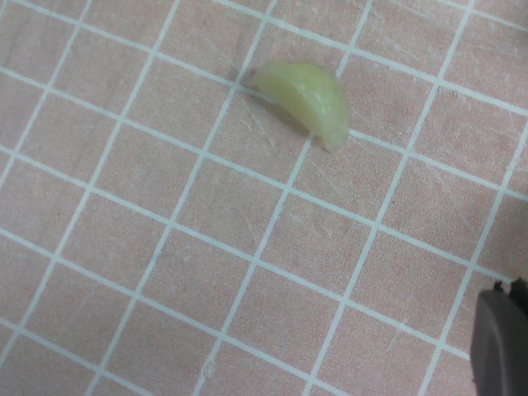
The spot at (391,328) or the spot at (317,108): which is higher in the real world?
The spot at (317,108)

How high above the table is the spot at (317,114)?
1.9 cm

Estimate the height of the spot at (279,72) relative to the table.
2.6 cm

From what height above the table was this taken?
24.8 cm

